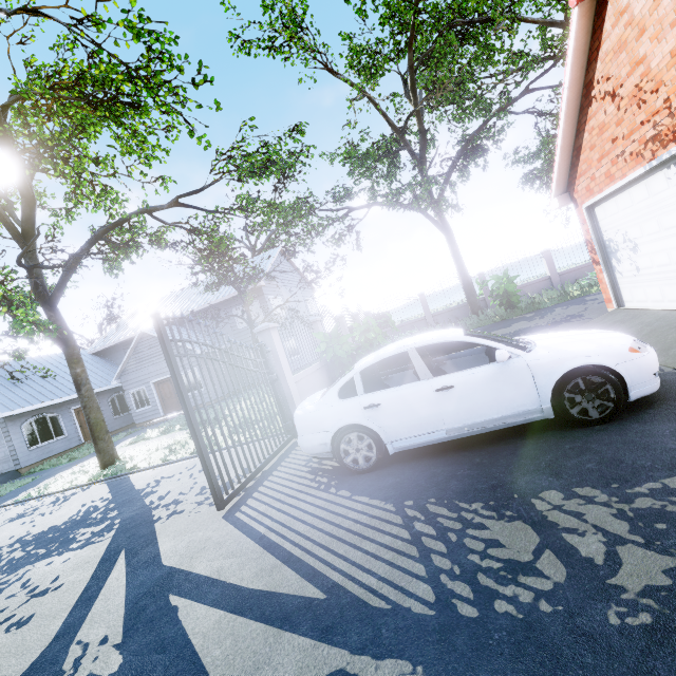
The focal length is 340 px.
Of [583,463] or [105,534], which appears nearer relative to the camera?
[583,463]

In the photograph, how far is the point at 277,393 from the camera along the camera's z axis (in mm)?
7121

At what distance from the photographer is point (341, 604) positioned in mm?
2455

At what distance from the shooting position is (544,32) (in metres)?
16.6

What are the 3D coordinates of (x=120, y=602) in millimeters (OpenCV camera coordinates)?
(-2199, 2680, 3424)

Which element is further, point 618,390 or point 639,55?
point 639,55

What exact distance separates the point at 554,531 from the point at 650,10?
6909 millimetres

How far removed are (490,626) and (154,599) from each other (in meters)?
3.09

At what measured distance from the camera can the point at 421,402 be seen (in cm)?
418

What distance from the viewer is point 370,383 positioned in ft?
18.0

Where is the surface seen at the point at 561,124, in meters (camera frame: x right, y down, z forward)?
(4.73, -4.53, 7.15)

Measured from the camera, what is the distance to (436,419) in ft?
13.6

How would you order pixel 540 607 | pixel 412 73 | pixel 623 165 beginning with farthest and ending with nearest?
1. pixel 412 73
2. pixel 623 165
3. pixel 540 607

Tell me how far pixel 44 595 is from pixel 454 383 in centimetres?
560

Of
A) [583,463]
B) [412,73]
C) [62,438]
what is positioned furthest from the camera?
[62,438]

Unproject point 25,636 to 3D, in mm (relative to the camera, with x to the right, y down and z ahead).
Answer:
(-3133, 2995, 3393)

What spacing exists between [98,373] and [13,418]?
5.88m

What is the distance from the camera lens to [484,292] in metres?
18.5

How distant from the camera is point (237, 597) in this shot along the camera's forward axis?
114 inches

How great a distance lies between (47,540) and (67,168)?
8677 millimetres

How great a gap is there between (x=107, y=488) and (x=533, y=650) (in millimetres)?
10033

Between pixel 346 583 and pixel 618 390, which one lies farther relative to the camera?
pixel 618 390

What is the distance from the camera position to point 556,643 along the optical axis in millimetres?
1745
